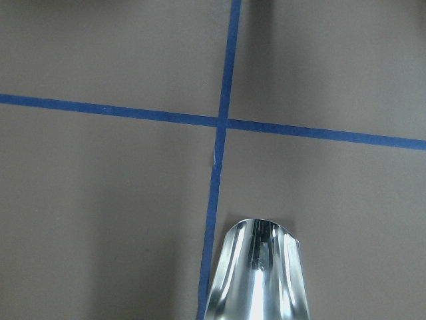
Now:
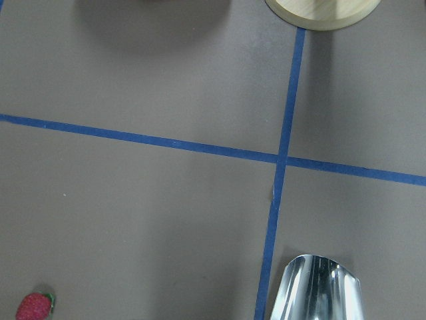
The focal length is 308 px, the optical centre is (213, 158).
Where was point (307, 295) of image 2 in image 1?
[249, 259]
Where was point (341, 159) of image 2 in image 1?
[283, 119]
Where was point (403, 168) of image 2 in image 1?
[344, 126]
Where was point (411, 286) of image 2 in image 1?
[349, 242]
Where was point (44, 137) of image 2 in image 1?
out of view
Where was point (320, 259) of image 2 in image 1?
[261, 222]
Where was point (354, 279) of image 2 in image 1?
[294, 240]
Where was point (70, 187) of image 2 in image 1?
out of view
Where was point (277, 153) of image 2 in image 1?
[217, 115]
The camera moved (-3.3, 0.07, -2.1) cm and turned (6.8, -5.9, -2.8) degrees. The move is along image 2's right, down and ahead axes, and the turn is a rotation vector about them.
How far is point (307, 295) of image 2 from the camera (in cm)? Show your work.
Match in image 1: (249, 259)
Lens distortion: small
Corrected for the turn = (249, 259) rotated by (-6.8, 5.9, 2.8) degrees = (278, 306)
Disparity in x = 278 - 307 = -29 px
Pixels from centre = 278 - 213 = 65 px
Depth = (focal length * move right - pixels from centre * move ahead) / disparity = (308 * (-3.3) - 65 * (-2.1)) / (-29) = (-1016.4 - (-136.5)) / (-29) = -879.9 / (-29) = 30.3 cm
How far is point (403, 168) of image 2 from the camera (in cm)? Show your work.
Match in image 1: (344, 126)
Lens distortion: small
Corrected for the turn = (344, 126) rotated by (-6.8, 5.9, 2.8) degrees = (383, 170)
Disparity in x = 383 - 403 = -20 px
Pixels from centre = 383 - 213 = 170 px
Depth = (focal length * move right - pixels from centre * move ahead) / disparity = (308 * (-3.3) - 170 * (-2.1)) / (-20) = (-1016.4 - (-357)) / (-20) = -659.4 / (-20) = 33.0 cm
